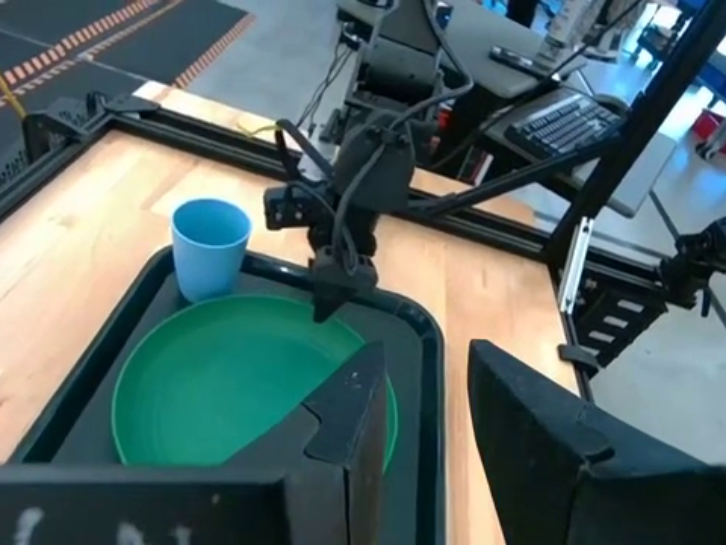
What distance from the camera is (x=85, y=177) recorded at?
648 millimetres

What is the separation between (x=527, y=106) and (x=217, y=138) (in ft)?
2.202

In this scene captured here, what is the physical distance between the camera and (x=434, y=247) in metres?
0.759

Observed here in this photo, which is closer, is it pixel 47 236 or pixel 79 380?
pixel 79 380

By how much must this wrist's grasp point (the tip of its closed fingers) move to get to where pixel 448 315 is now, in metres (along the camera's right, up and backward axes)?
(0.101, -0.038, -0.549)

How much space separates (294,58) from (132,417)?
3.104 m

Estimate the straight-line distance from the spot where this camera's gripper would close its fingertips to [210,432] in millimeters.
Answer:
395

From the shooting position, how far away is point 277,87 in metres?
2.807

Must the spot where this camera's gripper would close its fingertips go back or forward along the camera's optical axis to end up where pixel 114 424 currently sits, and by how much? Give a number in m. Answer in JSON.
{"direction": "forward", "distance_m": 0.299}

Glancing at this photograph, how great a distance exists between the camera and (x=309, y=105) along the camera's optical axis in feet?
8.997

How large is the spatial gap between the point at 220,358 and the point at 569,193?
747mm

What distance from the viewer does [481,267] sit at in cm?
75.6

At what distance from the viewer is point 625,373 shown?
2016mm

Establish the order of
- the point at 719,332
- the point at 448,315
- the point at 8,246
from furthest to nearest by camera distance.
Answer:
1. the point at 719,332
2. the point at 448,315
3. the point at 8,246

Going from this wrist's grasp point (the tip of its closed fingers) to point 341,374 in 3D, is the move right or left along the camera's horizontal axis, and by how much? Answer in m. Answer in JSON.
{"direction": "left", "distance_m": 0.018}

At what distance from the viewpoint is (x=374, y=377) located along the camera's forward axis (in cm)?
8.2

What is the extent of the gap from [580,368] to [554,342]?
0.157 ft

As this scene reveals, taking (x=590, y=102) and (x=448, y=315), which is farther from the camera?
(x=590, y=102)

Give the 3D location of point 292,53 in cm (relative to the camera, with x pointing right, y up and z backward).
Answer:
(-45.2, 141.2, -319.0)

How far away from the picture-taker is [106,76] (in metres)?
2.368

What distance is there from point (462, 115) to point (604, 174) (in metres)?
0.393

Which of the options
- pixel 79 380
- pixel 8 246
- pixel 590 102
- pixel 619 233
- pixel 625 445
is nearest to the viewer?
pixel 625 445

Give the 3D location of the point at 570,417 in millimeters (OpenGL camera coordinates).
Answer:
(29, -20, -67)

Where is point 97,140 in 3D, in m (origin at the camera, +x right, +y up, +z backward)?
(-0.375, 0.187, -0.707)

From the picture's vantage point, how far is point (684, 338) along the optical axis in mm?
2306

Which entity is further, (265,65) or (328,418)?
(265,65)

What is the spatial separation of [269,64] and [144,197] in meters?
2.621
